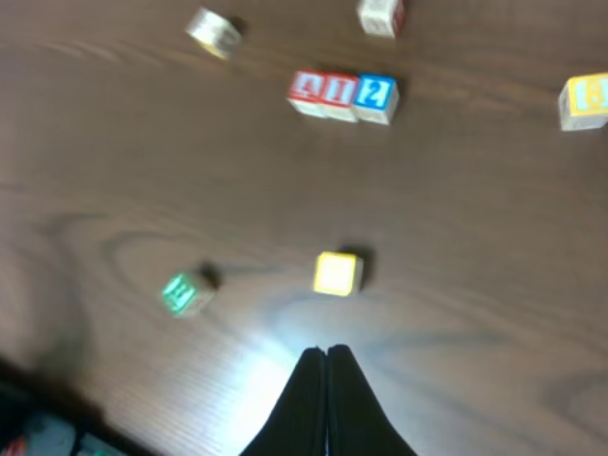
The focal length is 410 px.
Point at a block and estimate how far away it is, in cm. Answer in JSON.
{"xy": [587, 100], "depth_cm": 29.6}
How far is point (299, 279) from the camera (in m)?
0.374
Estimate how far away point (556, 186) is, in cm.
32.0
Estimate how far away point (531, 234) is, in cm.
31.9
